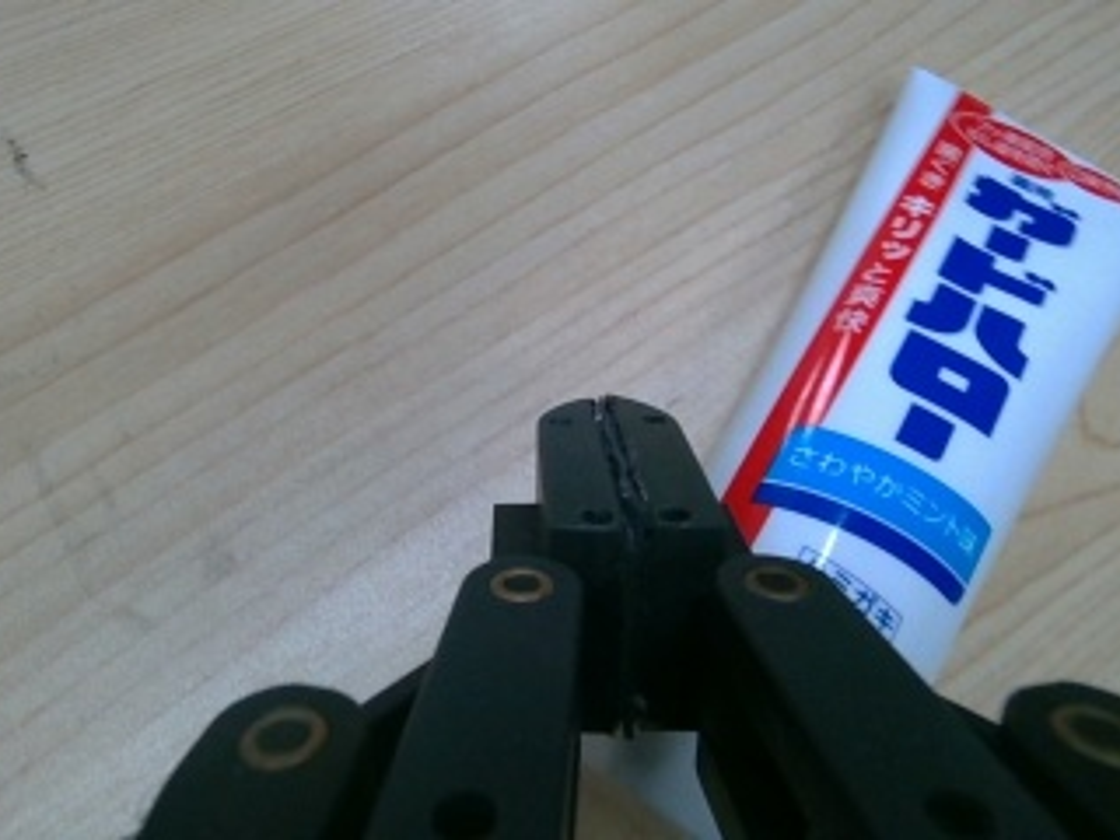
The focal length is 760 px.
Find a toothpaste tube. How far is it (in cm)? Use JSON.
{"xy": [999, 250], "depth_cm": 13.5}
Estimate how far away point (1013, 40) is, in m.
0.17
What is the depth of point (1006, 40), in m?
0.17
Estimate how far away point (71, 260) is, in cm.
15.1
